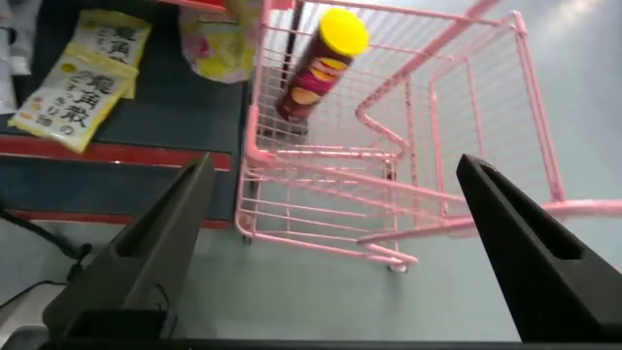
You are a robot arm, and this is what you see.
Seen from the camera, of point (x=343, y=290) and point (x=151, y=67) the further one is point (x=343, y=290).
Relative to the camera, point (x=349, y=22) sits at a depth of 41 centimetres.
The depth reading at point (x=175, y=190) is 10 centimetres.
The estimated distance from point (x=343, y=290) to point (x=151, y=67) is 89 centimetres.
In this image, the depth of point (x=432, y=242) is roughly 125 centimetres.
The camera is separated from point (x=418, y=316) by 115 centimetres.
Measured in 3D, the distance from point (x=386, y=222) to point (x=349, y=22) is 90 centimetres.
